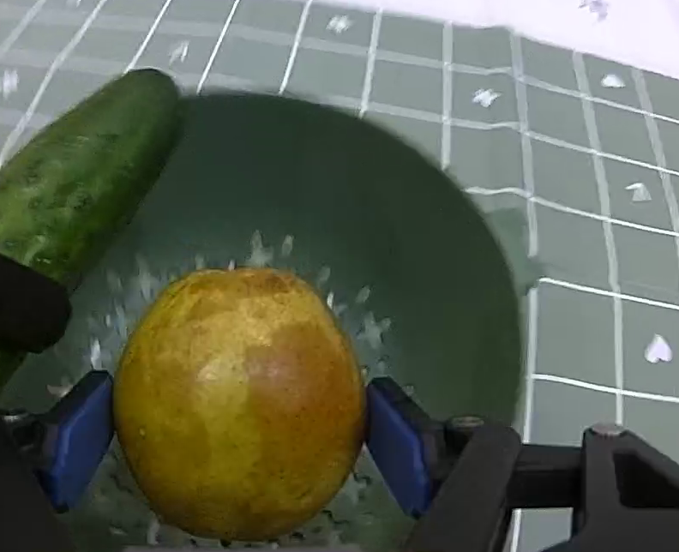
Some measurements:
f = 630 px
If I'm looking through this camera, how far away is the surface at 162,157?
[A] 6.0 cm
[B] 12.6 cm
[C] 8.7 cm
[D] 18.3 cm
[D]
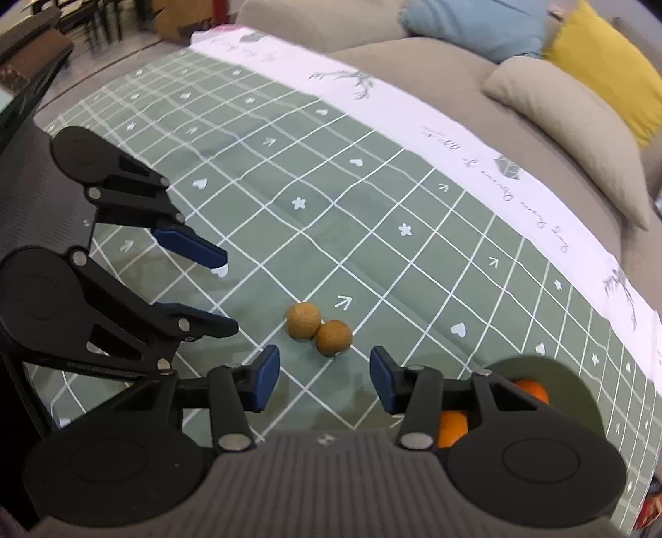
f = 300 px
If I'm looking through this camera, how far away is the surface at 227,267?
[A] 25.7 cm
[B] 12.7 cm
[A]
